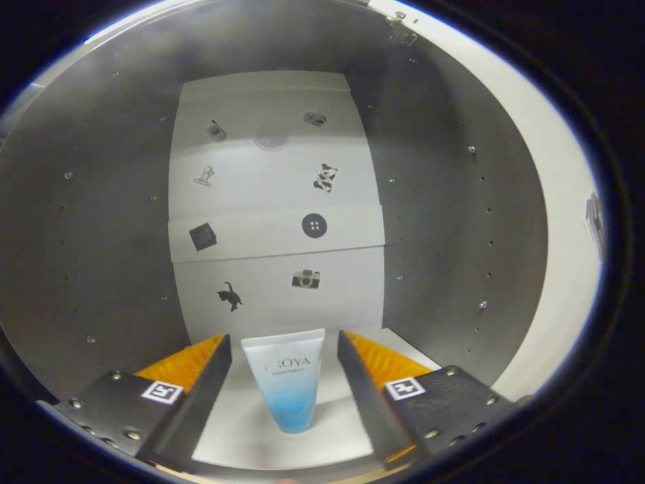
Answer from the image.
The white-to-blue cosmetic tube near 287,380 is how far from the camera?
approximately 4.5 in
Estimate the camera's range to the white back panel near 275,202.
approximately 13.2 in
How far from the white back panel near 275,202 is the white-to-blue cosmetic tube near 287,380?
approximately 11.3 in
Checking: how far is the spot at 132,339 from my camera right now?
approximately 5.8 in
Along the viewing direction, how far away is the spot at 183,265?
approximately 11.7 in
